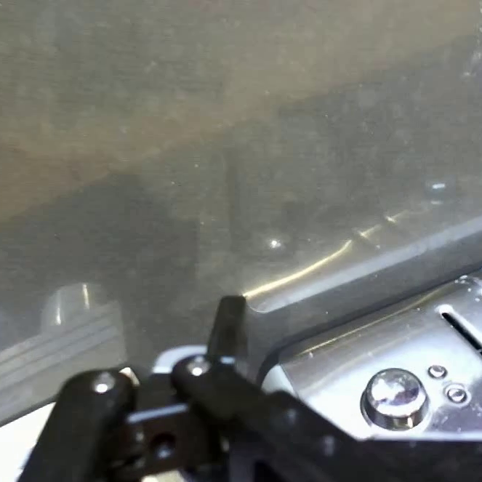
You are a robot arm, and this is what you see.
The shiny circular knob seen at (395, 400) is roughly 3.7 cm across.
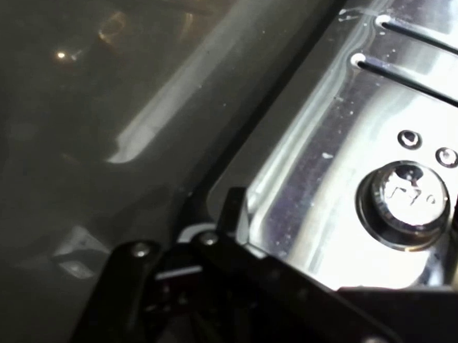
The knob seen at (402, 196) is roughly 4.0 cm across.
